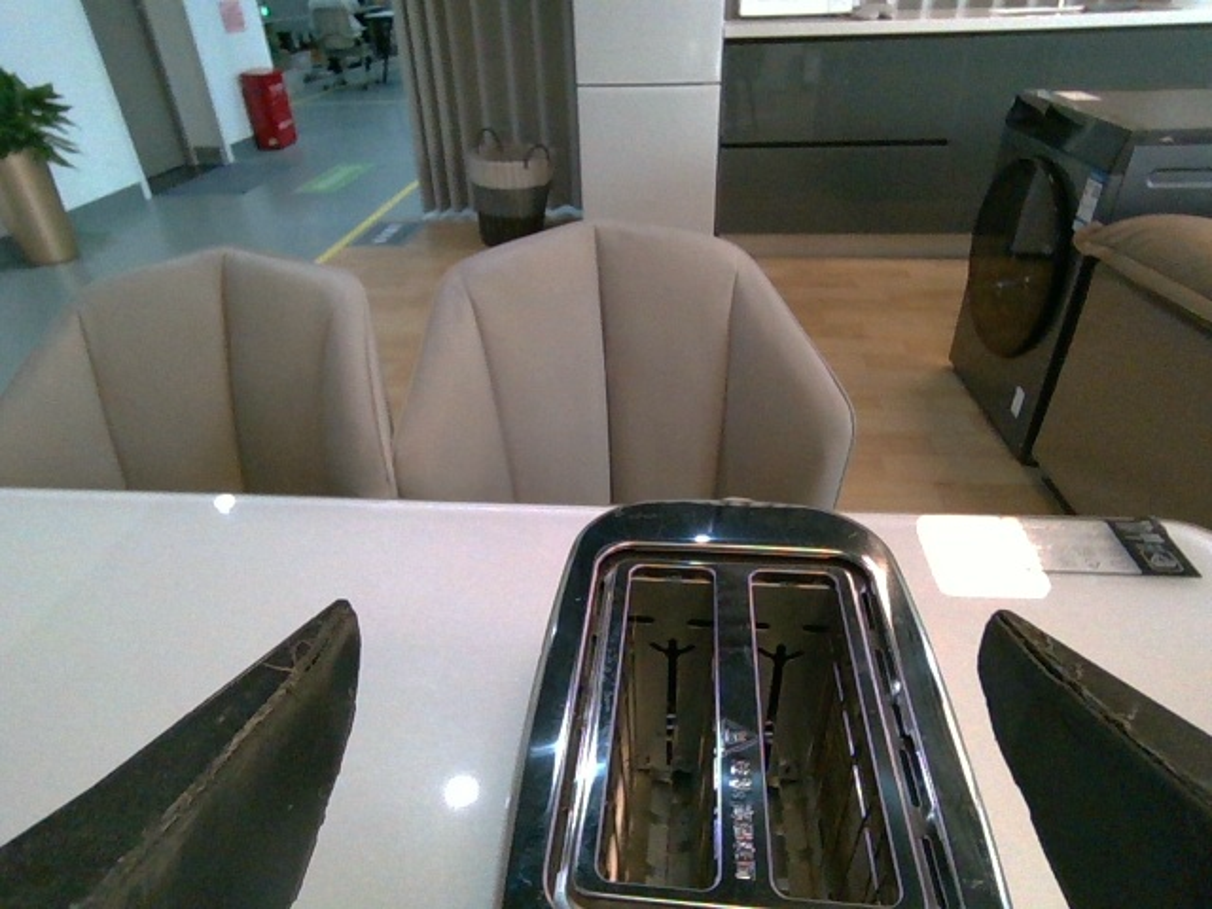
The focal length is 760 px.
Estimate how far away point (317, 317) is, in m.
0.80
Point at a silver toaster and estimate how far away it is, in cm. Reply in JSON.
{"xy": [737, 720], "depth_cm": 26.7}
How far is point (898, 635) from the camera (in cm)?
30.1
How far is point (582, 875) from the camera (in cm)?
22.3
